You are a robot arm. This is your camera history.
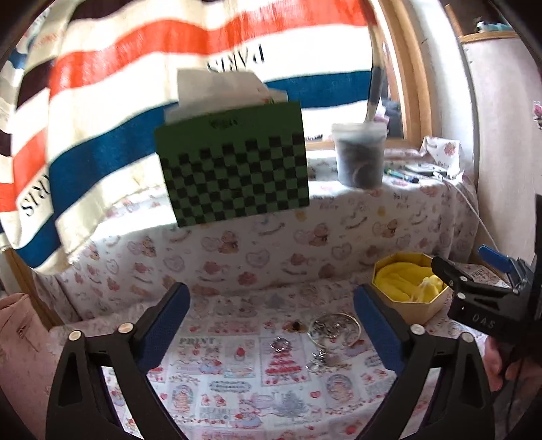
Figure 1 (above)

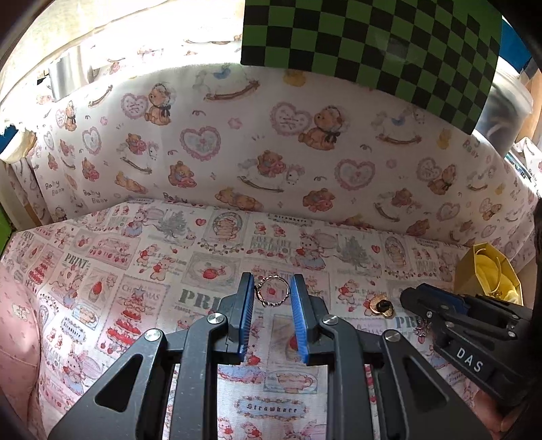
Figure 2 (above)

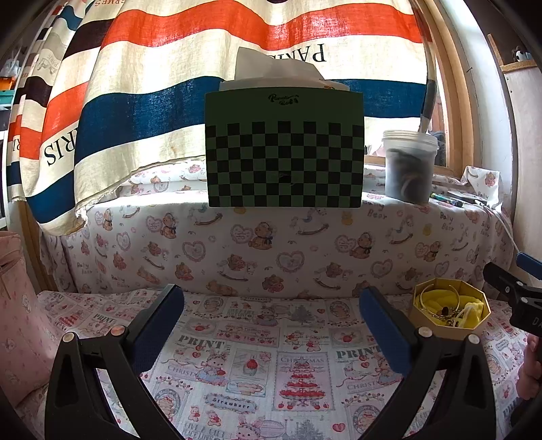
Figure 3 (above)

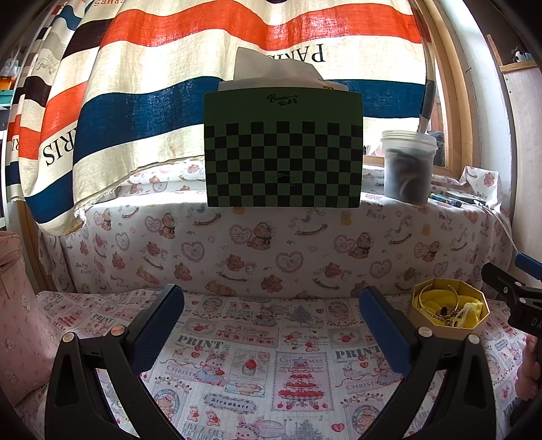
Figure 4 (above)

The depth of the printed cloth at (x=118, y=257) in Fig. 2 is 156 mm.
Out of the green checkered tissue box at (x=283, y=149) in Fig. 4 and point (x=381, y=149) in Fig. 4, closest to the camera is the green checkered tissue box at (x=283, y=149) in Fig. 4.
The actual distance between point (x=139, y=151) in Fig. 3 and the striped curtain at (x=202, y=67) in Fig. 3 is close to 134 mm.
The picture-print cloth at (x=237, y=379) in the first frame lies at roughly 186 mm from the camera.
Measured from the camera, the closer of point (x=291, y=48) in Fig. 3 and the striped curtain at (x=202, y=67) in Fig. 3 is the striped curtain at (x=202, y=67) in Fig. 3.
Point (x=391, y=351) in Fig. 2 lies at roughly 54 mm from the camera.
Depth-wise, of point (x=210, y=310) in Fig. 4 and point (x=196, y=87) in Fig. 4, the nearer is point (x=196, y=87) in Fig. 4.
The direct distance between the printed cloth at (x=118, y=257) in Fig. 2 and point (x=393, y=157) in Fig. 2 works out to 258 mm.
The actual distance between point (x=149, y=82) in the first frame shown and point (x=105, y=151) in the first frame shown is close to 109 mm.
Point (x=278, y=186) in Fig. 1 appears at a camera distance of 241 mm.
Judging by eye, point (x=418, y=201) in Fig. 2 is 171 mm from the camera.
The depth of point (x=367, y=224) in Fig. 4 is 245 mm.
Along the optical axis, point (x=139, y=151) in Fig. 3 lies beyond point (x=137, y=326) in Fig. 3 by 152 mm.
